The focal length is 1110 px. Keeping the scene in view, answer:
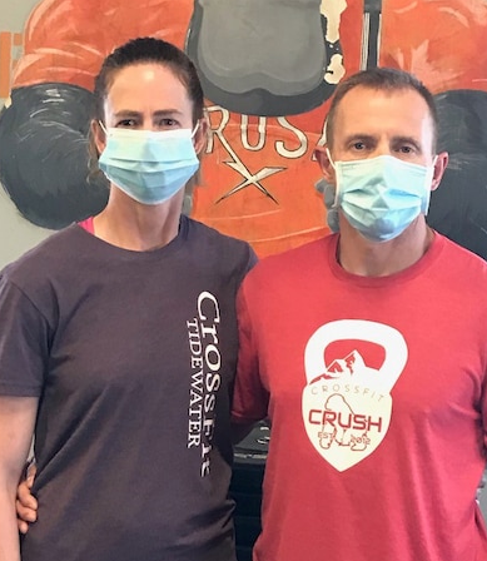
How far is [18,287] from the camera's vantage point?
4.91ft

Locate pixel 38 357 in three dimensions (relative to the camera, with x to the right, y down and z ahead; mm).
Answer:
(-274, 104, 1492)

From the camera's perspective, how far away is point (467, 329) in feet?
4.64

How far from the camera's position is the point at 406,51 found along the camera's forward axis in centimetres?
225

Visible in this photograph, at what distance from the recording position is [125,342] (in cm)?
150

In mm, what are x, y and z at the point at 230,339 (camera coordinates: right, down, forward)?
(-18, 86, 1594)

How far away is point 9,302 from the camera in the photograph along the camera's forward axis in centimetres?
149

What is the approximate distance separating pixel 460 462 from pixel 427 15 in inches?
43.7

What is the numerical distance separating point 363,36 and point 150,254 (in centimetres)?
92

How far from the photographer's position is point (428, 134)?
59.0 inches

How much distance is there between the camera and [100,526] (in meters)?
1.49

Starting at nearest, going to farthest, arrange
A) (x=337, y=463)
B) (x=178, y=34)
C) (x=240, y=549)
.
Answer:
(x=337, y=463) → (x=240, y=549) → (x=178, y=34)

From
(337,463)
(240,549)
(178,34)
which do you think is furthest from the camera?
(178,34)

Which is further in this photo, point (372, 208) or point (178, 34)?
point (178, 34)

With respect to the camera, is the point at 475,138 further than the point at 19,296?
Yes

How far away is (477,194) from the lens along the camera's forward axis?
221 cm

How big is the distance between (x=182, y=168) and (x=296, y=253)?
0.20 m

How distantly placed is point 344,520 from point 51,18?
1.45m

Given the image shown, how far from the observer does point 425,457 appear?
1407 mm

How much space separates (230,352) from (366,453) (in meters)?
0.28

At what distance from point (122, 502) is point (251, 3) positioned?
1.22 m

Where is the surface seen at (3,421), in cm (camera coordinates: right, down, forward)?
(-32, 19, 149)

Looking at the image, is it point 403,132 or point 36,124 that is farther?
point 36,124
